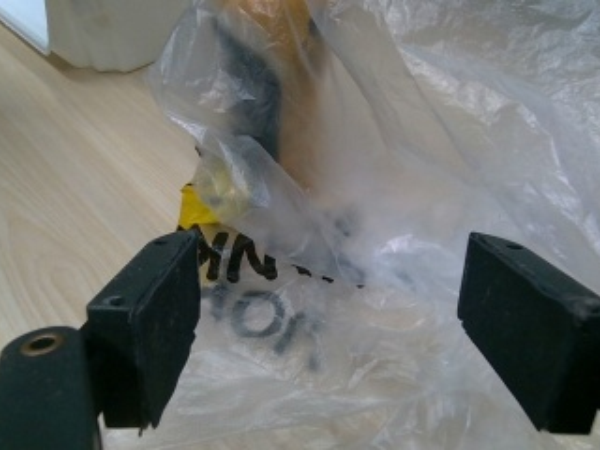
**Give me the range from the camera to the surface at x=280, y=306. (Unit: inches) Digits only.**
8

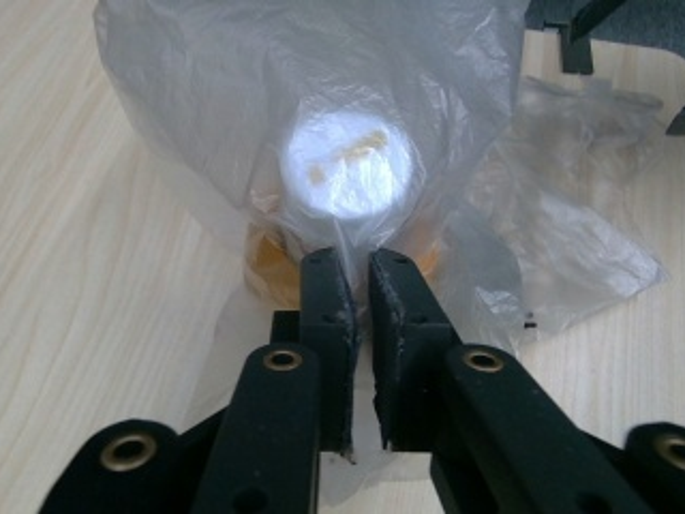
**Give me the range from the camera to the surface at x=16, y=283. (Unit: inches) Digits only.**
10

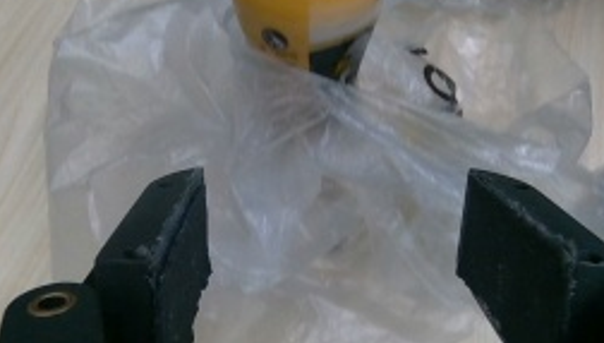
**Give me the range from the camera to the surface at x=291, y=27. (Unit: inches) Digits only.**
7

